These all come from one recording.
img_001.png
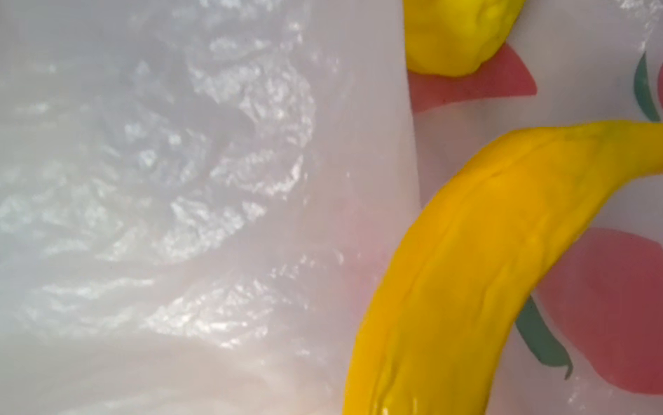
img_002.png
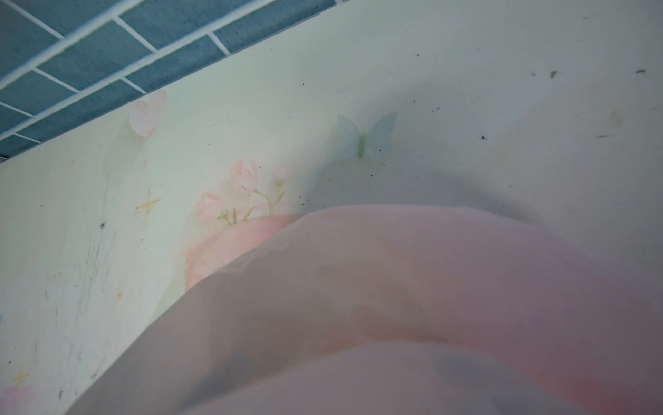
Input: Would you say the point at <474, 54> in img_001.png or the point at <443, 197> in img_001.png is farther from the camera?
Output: point at <474, 54> in img_001.png
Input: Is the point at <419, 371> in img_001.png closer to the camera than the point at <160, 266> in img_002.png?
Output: yes
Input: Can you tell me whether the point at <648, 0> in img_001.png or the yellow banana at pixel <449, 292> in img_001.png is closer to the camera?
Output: yellow banana at pixel <449, 292> in img_001.png
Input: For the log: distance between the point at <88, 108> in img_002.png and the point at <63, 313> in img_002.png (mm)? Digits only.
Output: 234
